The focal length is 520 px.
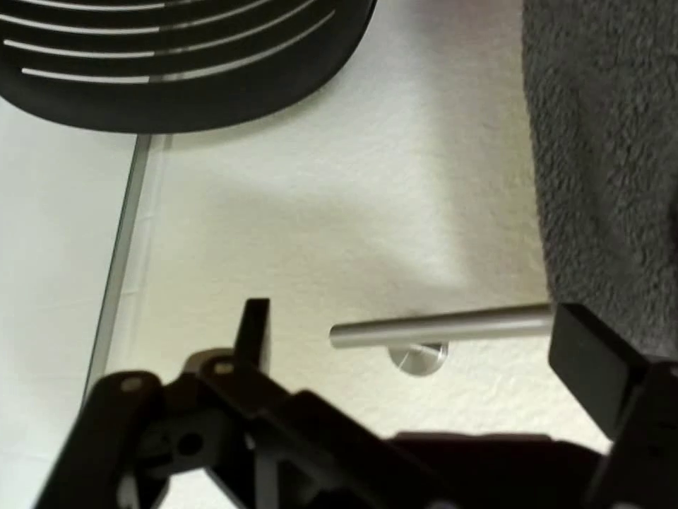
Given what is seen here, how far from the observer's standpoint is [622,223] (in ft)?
0.802

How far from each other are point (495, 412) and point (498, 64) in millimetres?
293

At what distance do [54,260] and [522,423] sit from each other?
0.771m

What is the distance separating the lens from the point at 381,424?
0.429 metres

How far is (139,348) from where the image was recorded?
0.649 meters

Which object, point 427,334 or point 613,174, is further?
point 427,334

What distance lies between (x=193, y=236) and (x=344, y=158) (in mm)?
229

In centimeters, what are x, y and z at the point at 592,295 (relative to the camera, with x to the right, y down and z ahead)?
(12.2, 2.0, 25.5)

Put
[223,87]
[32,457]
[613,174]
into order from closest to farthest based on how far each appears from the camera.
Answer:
[613,174] < [223,87] < [32,457]

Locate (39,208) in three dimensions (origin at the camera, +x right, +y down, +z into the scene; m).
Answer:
(-0.543, -0.083, 0.920)

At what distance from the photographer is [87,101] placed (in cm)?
54.4

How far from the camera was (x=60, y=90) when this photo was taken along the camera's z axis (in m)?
0.545

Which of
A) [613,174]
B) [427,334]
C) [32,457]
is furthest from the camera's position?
[32,457]

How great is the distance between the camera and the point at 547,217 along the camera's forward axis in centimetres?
27.1

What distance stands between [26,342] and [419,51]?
751 mm

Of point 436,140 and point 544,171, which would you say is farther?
point 436,140

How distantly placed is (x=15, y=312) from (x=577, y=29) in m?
0.930

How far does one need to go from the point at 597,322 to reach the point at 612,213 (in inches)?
4.88

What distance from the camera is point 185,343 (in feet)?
1.968

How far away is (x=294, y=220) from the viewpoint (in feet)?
1.805

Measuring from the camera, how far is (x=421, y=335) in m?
0.369

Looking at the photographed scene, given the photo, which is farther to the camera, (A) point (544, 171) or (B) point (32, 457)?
(B) point (32, 457)

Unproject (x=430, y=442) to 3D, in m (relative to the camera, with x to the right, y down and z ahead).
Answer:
(0.017, 0.035, 0.098)
